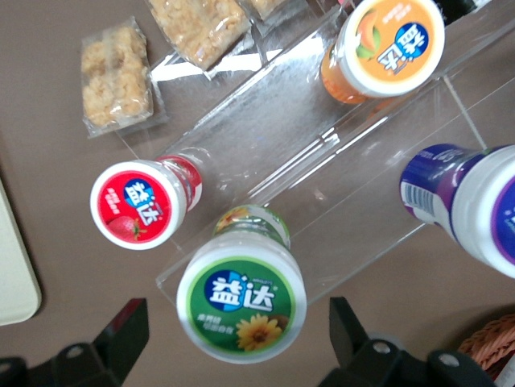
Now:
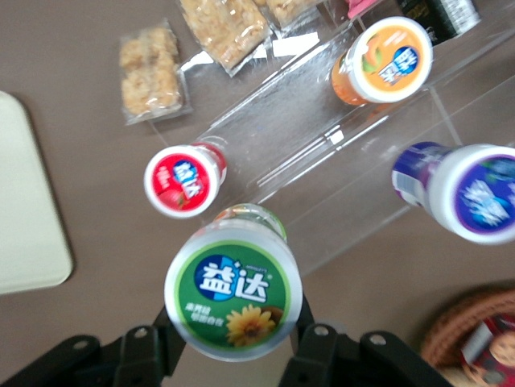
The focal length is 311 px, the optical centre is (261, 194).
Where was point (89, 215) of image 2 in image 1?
[58, 241]
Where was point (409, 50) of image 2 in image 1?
[415, 27]
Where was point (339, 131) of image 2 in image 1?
[334, 134]
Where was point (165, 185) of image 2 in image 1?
[115, 210]
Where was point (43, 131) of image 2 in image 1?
[2, 148]
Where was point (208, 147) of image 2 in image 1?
[176, 161]
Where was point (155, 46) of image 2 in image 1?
[120, 47]
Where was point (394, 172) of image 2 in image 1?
[403, 184]
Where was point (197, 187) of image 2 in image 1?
[155, 212]
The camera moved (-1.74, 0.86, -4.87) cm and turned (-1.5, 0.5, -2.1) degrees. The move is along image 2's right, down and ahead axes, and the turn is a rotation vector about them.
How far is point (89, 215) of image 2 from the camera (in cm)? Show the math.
Match in image 1: (58, 241)
Lens distortion: small
With the camera's turn undone = (58, 241) rotated by (1.5, -0.5, 2.1) degrees = (53, 225)
Shift in x = 53 - 89 = -36 px
Pixels from centre = 53 - 261 = -208 px
Depth = (focal length * move right - pixels from centre * move ahead) / shift = (311 * (-1.74) - (-208) * (-4.87)) / (-36) = (-541.14 - 1012.96) / (-36) = -1554.1 / (-36) = 43.2 cm
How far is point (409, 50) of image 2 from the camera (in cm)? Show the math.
Match in image 1: (415, 27)
Lens distortion: small
With the camera's turn undone = (415, 27) rotated by (1.5, -0.5, 2.1) degrees = (420, 23)
Shift in y = 23 - 50 = -27 px
Pixels from centre = 23 - 194 = -171 px
Depth = (focal length * move down - pixels from centre * move ahead) / shift = (311 * 0.86 - (-171) * (-4.87)) / (-27) = (267.46 - 832.77) / (-27) = -565.31 / (-27) = 20.9 cm
